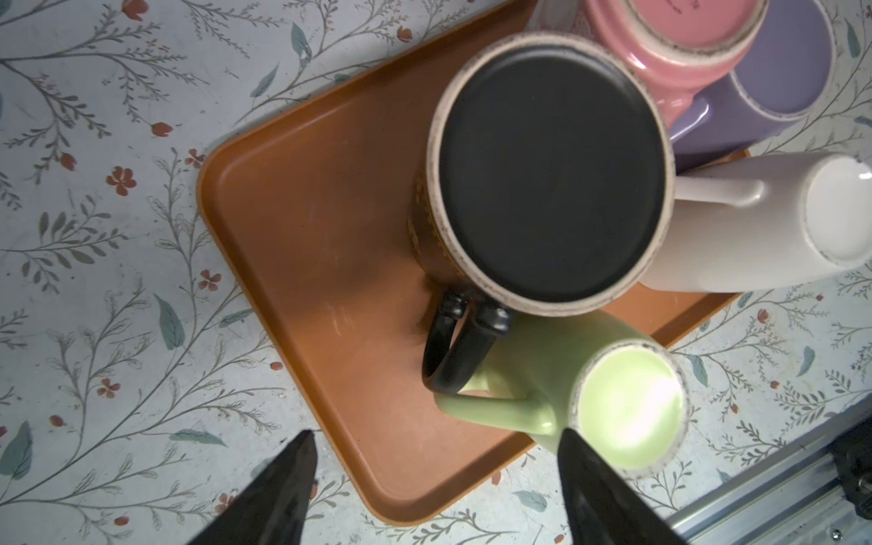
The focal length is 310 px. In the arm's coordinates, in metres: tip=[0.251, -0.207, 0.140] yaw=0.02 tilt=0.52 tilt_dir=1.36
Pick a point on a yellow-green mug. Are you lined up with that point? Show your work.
Yellow-green mug: pixel (627, 405)
Spot straight below the gripper: (411, 356)
Error right in the picture ≈ 0.086 m
Error up in the picture ≈ -0.001 m
Picture right, in the arm's axes = (cos(yaw), sin(yaw)) = (cos(0.02), sin(0.02)) = (1.000, 0.020)
Picture up, in the arm's axes = (-sin(yaw), cos(yaw)) = (-0.020, 1.000)
Move = error right × picture right + error up × picture up = 0.086 × (1.000, 0.020) + (-0.001) × (-0.020, 1.000) = (0.086, 0.001) m
New position = tip + move = (0.251, -0.207) + (0.086, 0.001) = (0.337, -0.206) m
Distance to move = √(0.086² + 0.001²) = 0.086 m
Lined up (within 0.02 m)? 0.086 ≥ 0.02, so no
